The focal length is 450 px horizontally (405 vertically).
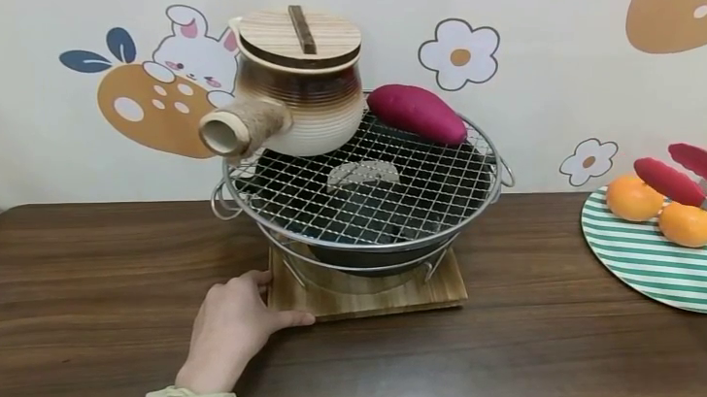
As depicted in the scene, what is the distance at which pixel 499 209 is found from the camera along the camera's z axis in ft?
2.051

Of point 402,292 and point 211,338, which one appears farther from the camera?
point 402,292

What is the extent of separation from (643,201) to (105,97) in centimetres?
65.9

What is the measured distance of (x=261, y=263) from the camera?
21.83 inches

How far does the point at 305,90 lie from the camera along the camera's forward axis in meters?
0.403

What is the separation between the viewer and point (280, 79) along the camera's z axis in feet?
1.293

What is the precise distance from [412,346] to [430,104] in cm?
27.9

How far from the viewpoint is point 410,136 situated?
18.60 inches

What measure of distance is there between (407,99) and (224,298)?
269mm

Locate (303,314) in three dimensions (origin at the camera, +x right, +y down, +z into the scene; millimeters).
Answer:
(-50, 131, 467)

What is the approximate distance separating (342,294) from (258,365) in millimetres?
112

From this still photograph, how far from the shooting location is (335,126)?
0.423 metres

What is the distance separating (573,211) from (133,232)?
1.936 ft

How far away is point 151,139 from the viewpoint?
21.38 inches

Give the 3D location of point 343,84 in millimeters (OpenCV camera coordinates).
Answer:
(-8, -112, 409)

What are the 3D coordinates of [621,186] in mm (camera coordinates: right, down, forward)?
(371, -19, 579)

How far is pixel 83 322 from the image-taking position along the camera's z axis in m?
0.504

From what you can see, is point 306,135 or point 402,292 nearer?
point 306,135

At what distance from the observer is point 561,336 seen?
47.2cm

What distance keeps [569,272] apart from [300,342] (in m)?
0.340

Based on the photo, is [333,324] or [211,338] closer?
[211,338]
